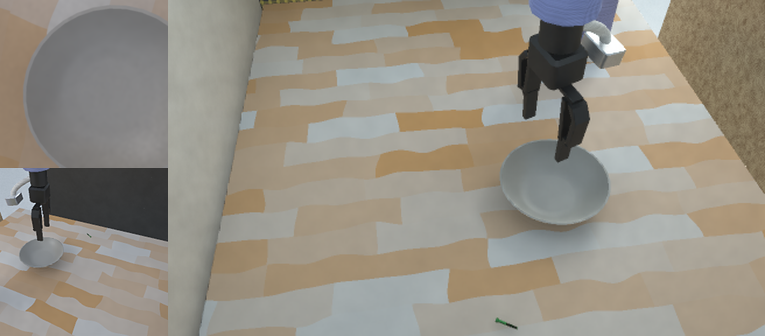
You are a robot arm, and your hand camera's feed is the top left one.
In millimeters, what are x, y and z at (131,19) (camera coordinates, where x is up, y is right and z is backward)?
(59, 44, -204)

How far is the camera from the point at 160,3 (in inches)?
8.99

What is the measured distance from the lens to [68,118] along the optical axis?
0.240 meters

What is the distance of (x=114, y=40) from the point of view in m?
0.226

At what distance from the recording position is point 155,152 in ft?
0.727

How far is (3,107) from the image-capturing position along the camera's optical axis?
0.252 m

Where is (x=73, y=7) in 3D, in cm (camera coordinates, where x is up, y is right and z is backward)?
(8.1, -1.1, -23.4)

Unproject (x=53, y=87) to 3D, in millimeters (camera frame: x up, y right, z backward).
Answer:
(-4, -32, -232)

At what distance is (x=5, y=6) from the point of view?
0.781ft

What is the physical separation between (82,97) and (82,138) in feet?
0.146

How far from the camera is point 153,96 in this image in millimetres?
235

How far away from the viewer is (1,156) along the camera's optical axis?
10.21 inches

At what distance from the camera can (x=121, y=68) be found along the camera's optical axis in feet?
0.770
